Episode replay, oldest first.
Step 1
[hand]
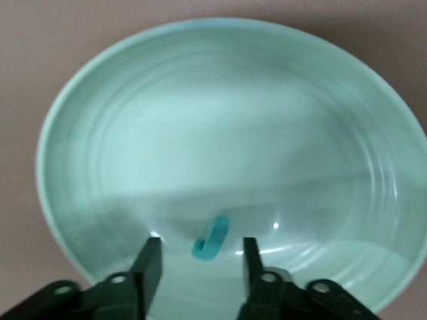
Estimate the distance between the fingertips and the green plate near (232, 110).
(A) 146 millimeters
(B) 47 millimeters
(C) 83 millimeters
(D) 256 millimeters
C

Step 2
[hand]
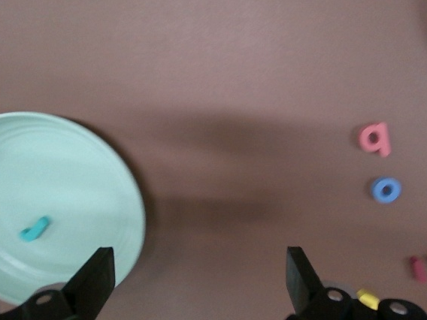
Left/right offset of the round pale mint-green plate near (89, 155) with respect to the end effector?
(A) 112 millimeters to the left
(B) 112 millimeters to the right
A

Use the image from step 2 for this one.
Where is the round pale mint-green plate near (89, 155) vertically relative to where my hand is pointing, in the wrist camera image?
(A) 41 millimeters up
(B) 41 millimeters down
A

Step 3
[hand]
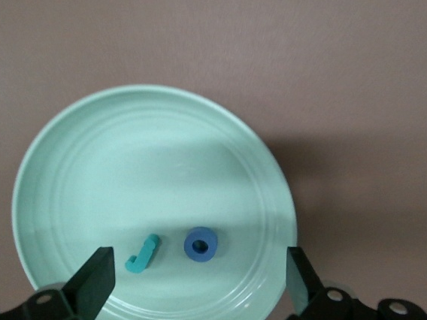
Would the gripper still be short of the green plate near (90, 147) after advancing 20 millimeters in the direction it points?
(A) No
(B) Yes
B

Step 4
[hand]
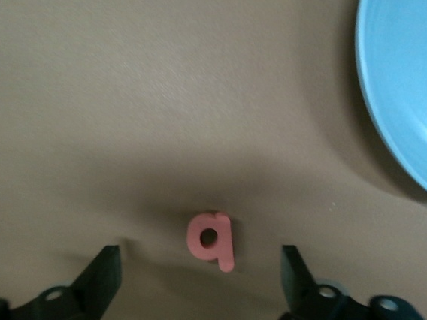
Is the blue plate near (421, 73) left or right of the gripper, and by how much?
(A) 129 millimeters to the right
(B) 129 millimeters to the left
A

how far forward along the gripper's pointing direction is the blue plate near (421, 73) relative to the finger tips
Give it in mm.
15 millimeters.

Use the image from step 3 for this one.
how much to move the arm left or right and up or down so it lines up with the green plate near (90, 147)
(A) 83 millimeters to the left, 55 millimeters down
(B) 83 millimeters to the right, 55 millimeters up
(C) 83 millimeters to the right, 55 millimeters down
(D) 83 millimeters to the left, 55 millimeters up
D

